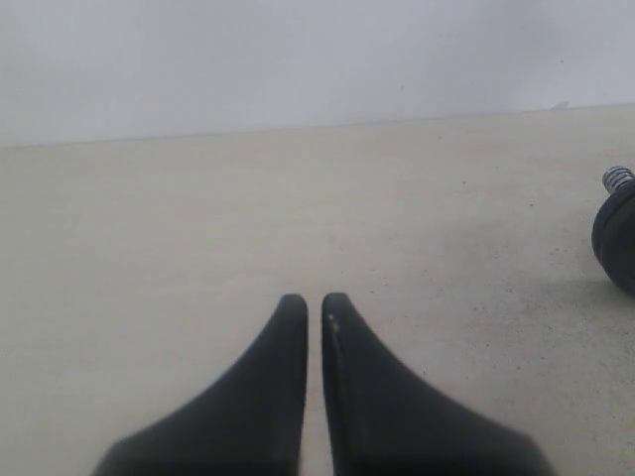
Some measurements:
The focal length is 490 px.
Q: Order the spot at pixel (23, 76) and the spot at pixel (36, 283) by distance to the camera: which is closest?
A: The spot at pixel (36, 283).
Q: How far into the scene is the spot at pixel (529, 184), counting from the camera? No need to be exact. Say it as you would aloud.
A: Five hundred eight millimetres.
Q: Distance from camera to the spot at pixel (92, 112): does it exceed 1200 millimetres? (yes/no)
A: No.
